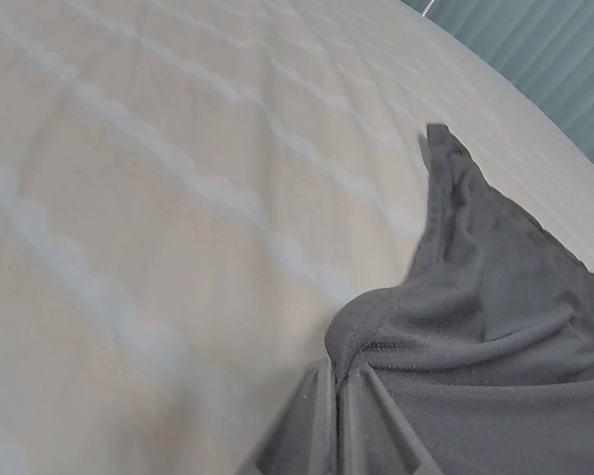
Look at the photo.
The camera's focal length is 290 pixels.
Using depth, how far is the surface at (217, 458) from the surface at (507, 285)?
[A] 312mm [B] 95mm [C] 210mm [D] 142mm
C
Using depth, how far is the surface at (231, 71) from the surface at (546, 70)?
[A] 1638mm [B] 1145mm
A
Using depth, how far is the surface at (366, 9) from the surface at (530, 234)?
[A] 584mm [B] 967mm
A
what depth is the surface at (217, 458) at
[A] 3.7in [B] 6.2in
A
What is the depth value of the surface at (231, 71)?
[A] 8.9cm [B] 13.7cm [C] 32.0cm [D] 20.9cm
D
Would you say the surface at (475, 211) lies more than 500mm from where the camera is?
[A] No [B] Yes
A
